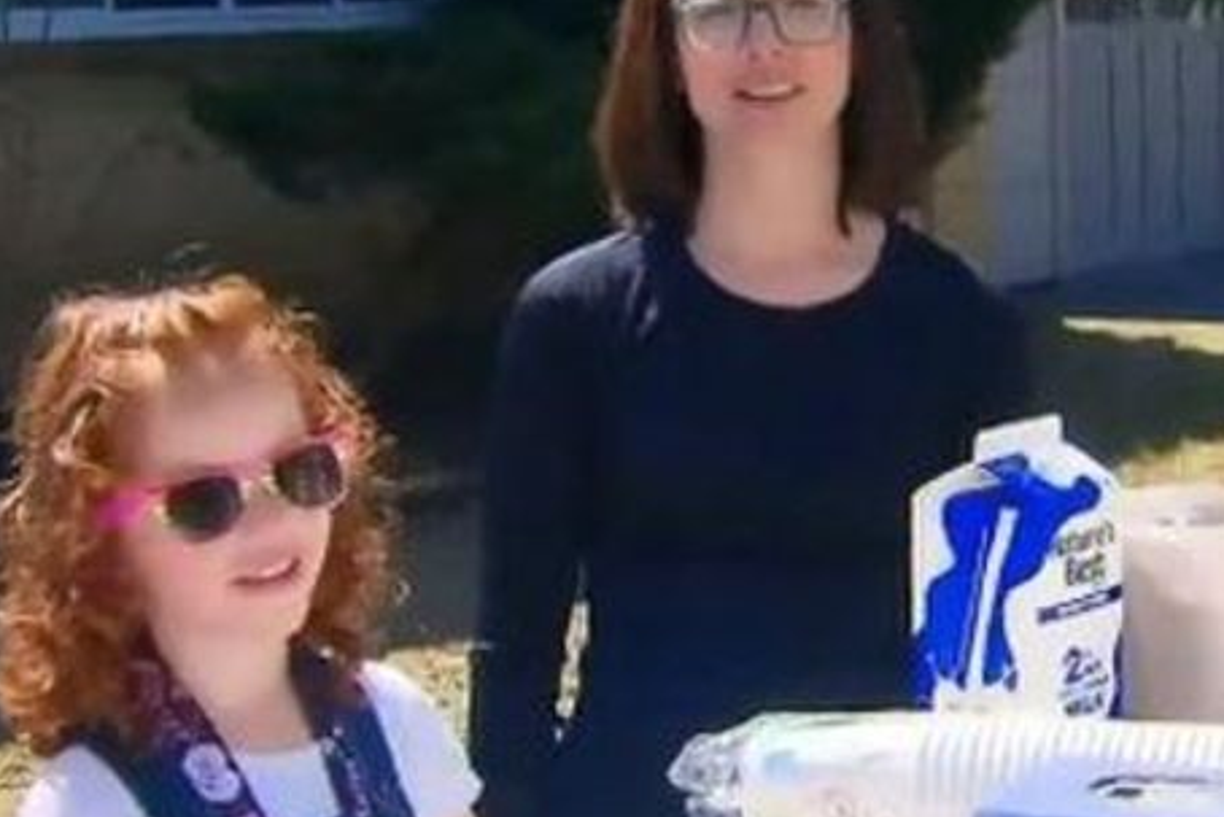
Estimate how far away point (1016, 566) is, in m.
2.051
